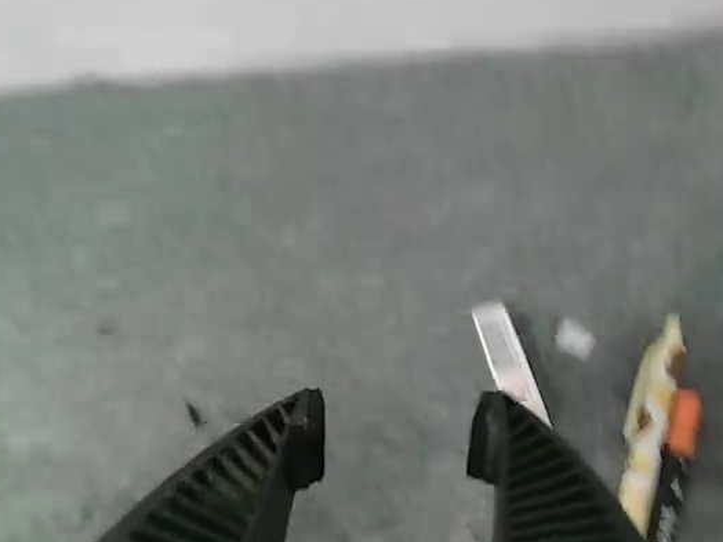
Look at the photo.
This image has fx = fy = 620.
distance from camera to pixel [50, 470]? Round it.
0.32 m.

Which one's nearer, pixel [515, 523] or the slim white strip seen at [507, 357]?
Pixel [515, 523].

Check: the white scrap seen at [576, 337] nearer than 0.55 m to camera?
Yep.

So is the orange-and-black pen seen at [686, 424] further from the camera than 0.1 m, would you say?
Yep.

Can you tell if pixel [276, 527] is more than 0.21 m away from the camera?
Nope.

I'm trying to figure out if pixel [284, 130] or pixel [614, 232] is closer to the camera. Which?
Pixel [614, 232].

Less than 0.2 m from the camera: is that where pixel [468, 83] is?
Nope.

